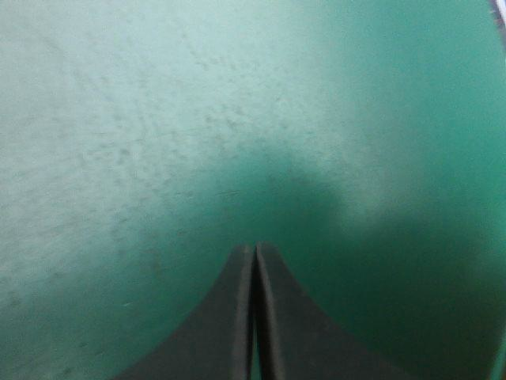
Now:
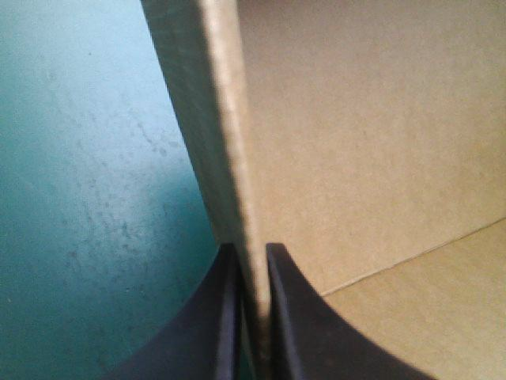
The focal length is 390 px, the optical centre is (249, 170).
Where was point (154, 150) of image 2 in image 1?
[211, 74]
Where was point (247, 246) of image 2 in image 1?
moved
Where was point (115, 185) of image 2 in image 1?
[180, 99]
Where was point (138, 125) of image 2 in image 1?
[197, 48]
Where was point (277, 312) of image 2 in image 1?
on the gripper
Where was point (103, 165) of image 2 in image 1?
[169, 77]
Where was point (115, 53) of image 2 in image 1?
out of view
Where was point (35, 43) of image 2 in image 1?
out of view
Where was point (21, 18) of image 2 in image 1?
out of view
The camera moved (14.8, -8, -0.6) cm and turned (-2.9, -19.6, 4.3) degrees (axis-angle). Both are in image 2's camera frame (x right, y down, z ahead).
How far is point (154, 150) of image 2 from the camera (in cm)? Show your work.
Match in image 1: (211, 74)
Lens distortion: small
With the camera's turn undone = (211, 74) rotated by (2.9, 19.6, -4.3) degrees = (339, 48)
Parallax in x = 339 - 154 = 185 px
Pixels from centre = 339 - 249 = 90 px
Depth = (focal length * move right - pixels from centre * move ahead) / parallax = (390 * 14.8 - 90 * (-0.6)) / 185 = (5772 - (-54)) / 185 = 5826 / 185 = 31.5 cm
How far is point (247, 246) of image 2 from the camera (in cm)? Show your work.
Match in image 1: it moved, so can't triangulate
Depth by eye ~ 9.3 cm
